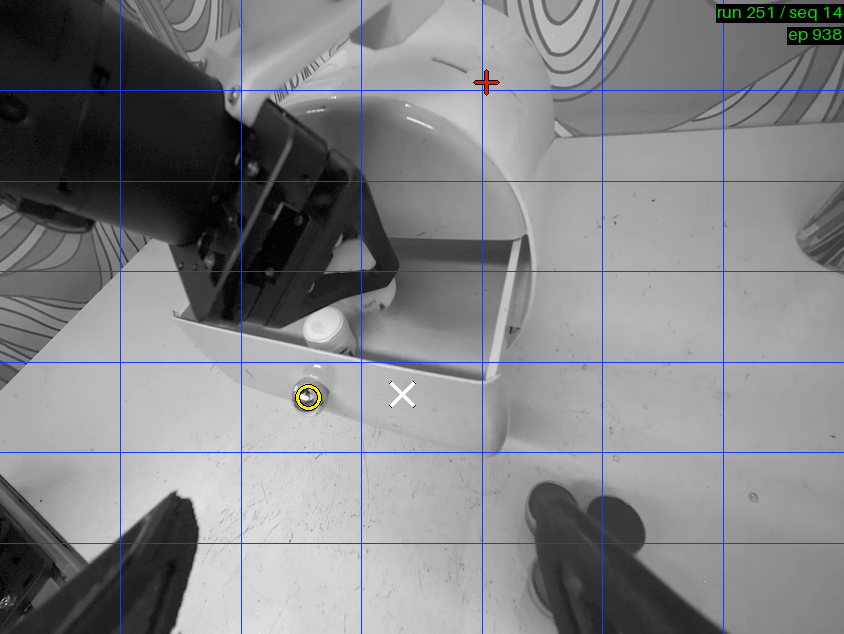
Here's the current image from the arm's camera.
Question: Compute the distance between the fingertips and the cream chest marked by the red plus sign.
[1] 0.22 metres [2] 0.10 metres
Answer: [1]

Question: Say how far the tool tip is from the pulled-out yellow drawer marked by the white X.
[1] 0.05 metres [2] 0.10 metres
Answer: [2]

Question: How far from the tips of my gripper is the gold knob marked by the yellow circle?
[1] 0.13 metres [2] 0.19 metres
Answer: [1]

